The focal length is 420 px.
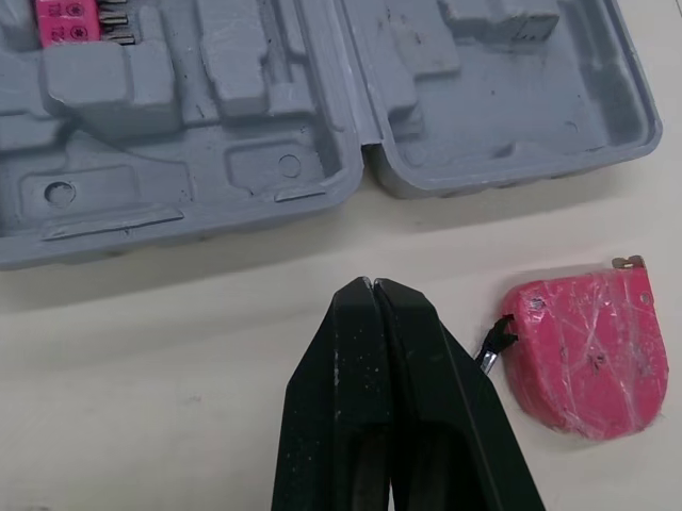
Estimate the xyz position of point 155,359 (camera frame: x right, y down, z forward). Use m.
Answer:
(-0.055, 0.030, 0.122)

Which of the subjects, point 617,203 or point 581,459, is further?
point 617,203

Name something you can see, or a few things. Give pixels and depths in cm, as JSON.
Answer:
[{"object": "pink tape measure", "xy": [586, 357], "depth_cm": 14.5}]

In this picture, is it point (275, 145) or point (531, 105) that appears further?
point (531, 105)

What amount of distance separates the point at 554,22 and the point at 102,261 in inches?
7.66

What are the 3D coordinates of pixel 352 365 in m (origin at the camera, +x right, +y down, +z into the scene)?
(0.001, 0.016, 0.064)

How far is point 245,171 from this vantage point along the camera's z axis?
135mm

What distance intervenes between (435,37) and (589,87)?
0.076 metres

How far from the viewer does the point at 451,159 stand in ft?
0.526

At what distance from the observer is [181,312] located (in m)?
0.126

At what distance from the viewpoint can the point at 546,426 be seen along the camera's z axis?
0.151 meters

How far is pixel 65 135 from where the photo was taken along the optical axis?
122 millimetres

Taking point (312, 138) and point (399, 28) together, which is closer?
point (312, 138)

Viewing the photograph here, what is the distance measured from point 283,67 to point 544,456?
0.542 ft

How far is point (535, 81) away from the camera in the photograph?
17.7 cm

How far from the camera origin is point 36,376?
114 millimetres

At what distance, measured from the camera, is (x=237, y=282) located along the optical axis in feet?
0.429

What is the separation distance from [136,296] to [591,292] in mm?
153
